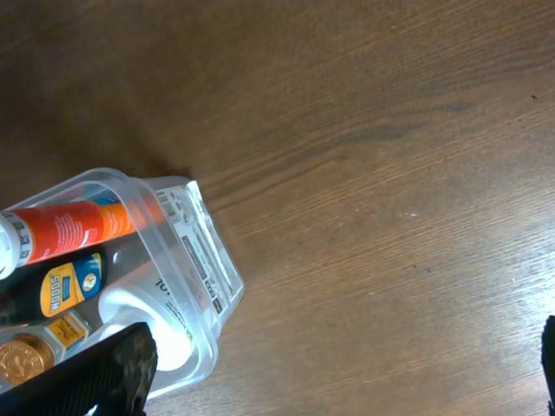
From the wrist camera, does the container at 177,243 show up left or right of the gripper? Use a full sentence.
With the gripper as reference, the container at 177,243 sits to the left.
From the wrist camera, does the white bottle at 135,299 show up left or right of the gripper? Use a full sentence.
With the gripper as reference, the white bottle at 135,299 sits to the left.
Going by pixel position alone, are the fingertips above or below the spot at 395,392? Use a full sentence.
In the picture, the fingertips are above the spot at 395,392.
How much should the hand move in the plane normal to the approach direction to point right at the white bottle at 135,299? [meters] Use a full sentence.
In the gripper's frame, pointing the fingers straight at the white bottle at 135,299 calls for a shift of 0.112 m to the left and 0.063 m down.
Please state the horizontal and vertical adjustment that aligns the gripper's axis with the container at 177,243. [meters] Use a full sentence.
To line the gripper up with the container at 177,243 in its own frame, it should move 0.094 m to the left and 0.041 m down.
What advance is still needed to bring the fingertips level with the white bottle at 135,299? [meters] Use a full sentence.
Along the tool axis, the white bottle at 135,299 sits beyond the tool tip by 0.096 m.
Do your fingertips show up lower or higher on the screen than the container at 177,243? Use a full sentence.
In the photo, the fingertips appear lower than the container at 177,243.
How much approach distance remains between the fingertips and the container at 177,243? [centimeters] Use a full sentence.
The fingertips would draw level with the container at 177,243 after a forward move of 12.1 cm.
